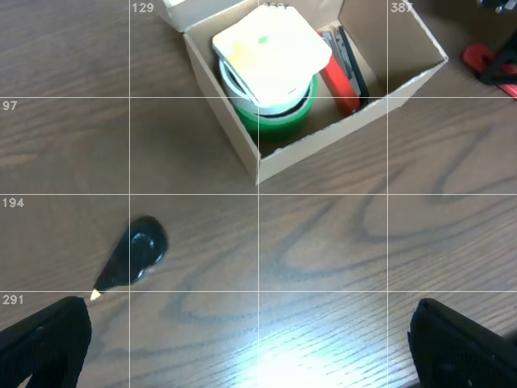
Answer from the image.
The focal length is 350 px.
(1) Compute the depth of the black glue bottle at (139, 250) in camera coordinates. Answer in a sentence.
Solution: It's roughly 13.7 inches from the lens.
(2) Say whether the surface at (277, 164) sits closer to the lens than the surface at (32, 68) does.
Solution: yes
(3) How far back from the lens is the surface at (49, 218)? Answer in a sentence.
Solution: The camera is 14.4 inches from the surface at (49, 218).
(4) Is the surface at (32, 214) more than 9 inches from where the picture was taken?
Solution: yes
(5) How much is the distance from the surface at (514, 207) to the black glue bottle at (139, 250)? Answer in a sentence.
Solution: My estimate is 15.7 inches.
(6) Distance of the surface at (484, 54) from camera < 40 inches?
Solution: yes
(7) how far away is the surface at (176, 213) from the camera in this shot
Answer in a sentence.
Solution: The surface at (176, 213) sits about 14.6 inches away.
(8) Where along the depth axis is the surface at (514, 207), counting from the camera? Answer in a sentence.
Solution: It's about 15.0 inches away.
